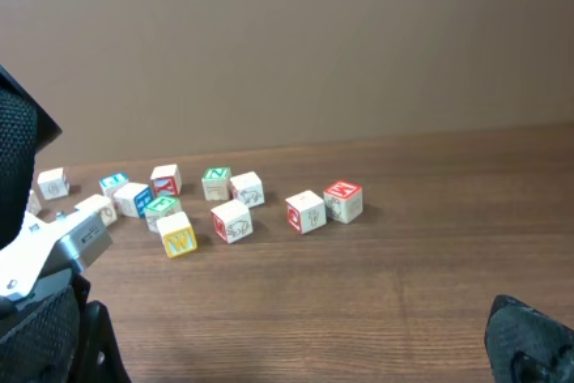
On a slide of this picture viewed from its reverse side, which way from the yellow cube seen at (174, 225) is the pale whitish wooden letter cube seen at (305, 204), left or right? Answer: left
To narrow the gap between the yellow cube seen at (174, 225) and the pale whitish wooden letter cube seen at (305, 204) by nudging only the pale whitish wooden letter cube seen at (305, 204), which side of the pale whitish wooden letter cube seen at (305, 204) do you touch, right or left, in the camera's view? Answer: right
